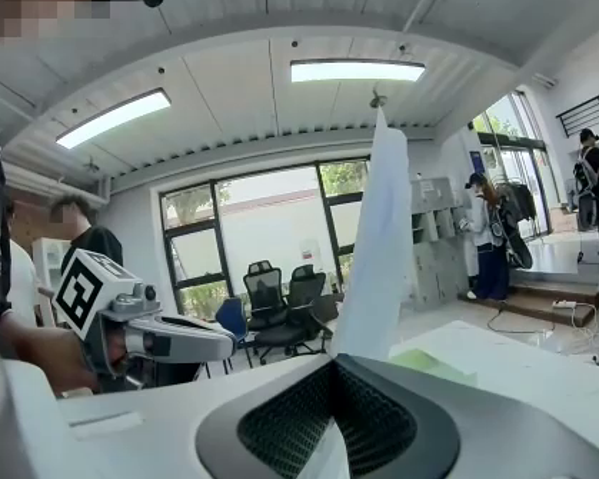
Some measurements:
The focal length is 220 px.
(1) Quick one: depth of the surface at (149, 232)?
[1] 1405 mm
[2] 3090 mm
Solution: [2] 3090 mm
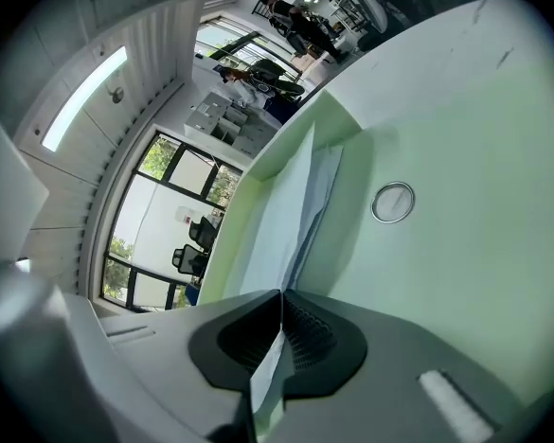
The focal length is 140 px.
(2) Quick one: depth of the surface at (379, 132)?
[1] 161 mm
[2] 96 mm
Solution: [2] 96 mm
